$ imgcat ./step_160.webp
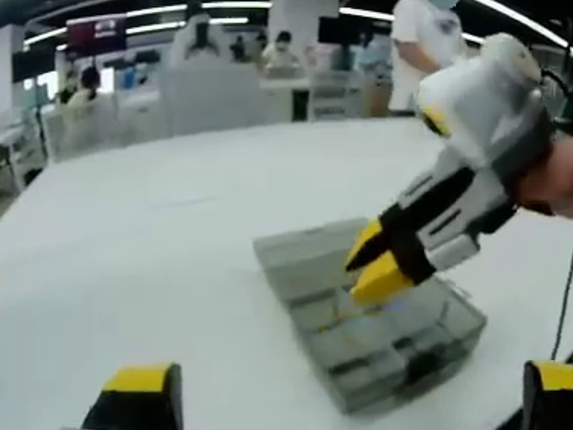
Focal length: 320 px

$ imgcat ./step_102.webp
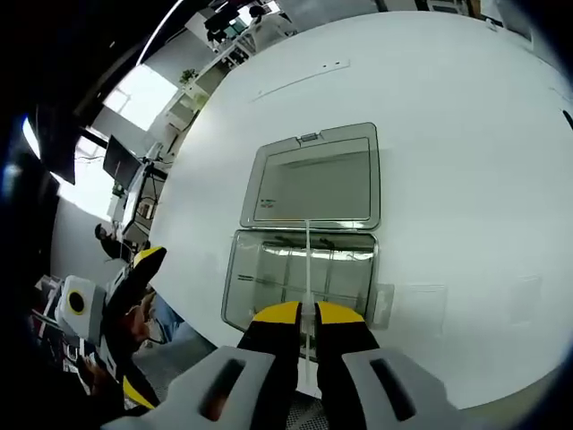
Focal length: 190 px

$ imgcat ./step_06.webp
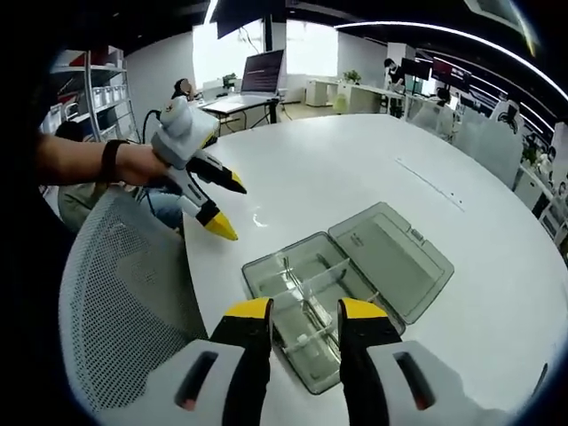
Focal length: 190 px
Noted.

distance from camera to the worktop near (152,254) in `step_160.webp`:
47.1cm
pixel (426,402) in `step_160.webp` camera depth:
23.4cm
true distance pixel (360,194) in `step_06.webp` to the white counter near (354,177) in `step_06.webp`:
6.6cm
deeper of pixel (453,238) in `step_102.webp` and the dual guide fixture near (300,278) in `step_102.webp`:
the dual guide fixture near (300,278) in `step_102.webp`
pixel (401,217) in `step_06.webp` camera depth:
25.9cm
